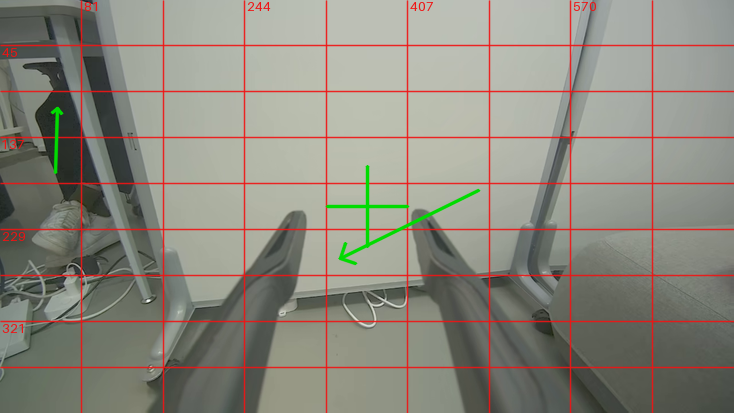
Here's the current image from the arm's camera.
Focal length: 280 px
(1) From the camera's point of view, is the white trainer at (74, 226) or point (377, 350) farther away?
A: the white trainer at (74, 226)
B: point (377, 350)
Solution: A
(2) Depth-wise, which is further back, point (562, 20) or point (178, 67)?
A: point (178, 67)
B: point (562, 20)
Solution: B
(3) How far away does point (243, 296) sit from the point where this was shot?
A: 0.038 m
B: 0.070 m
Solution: B
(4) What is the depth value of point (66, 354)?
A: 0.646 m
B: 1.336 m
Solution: A
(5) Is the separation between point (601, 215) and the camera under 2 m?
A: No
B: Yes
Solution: B
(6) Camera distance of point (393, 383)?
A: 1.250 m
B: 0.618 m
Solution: B
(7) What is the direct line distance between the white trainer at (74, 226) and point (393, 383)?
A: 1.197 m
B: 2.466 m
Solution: A
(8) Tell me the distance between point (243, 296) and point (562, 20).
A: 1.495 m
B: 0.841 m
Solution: B
